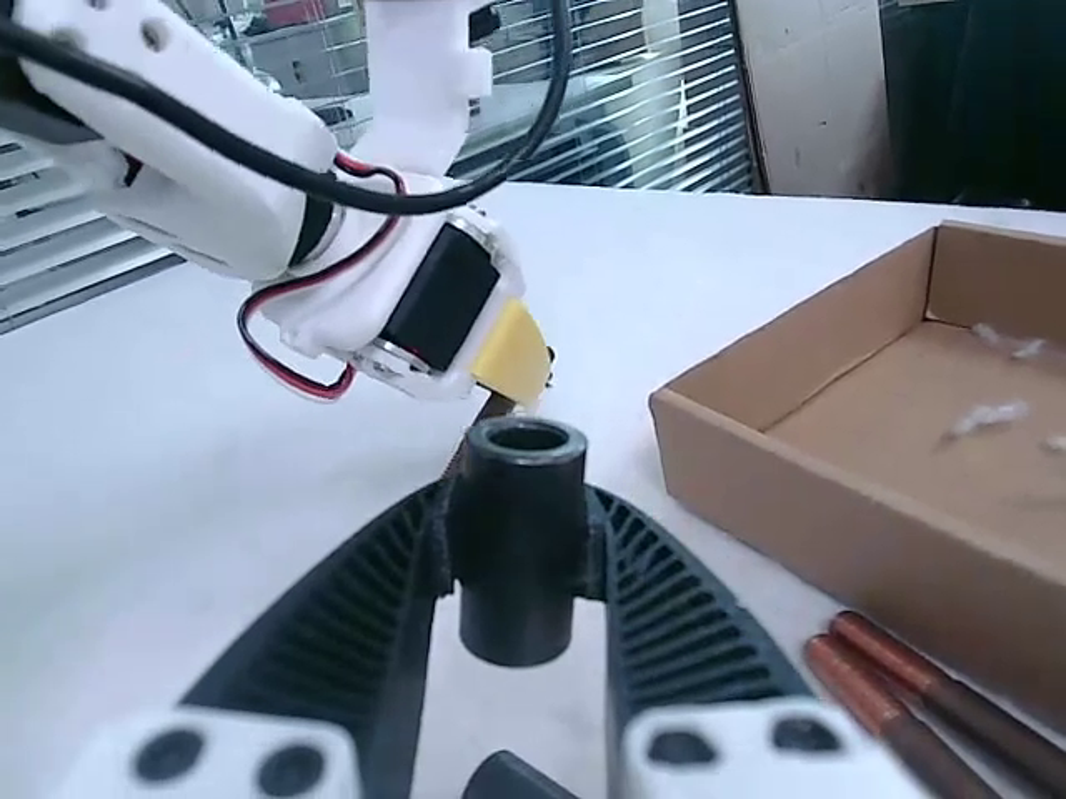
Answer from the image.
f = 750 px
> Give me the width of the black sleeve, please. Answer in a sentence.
To grasp the black sleeve, the gripper must open about 0.9 inches.
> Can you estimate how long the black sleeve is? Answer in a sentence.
The actual length of the black sleeve is close to 1.6 inches.
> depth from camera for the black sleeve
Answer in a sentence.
The depth of the black sleeve is 4.5 inches.
